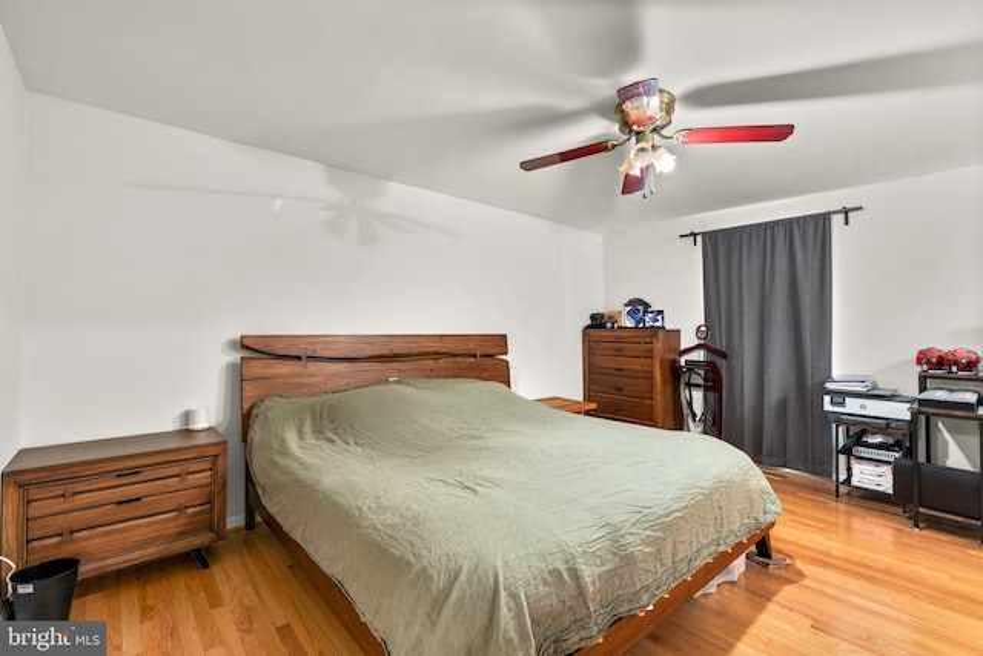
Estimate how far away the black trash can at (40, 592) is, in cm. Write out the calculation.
Edges: (9, 580), (77, 580)
True span ~ 27.4 cm
Span in pixels = 77 - 9 = 68 px
Focal length ~ 450 px
Distance from the camera = focal length * true span / span in pixels = 450 * 27.4 / 68 = 181.3 cm
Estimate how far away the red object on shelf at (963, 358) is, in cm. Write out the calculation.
Edges: (942, 360), (982, 360)
True span ~ 28.0 cm
Span in pixels = 982 - 942 = 40 px
Distance from the camera = focal length * true span / span in pixels = 450 * 28.0 / 40 = 315.0 cm
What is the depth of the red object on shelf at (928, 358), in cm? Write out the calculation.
Edges: (915, 359), (944, 359)
True span ~ 21.3 cm
Span in pixels = 944 - 915 = 29 px
Distance from the camera = focal length * true span / span in pixels = 450 * 21.3 / 29 = 330.5 cm
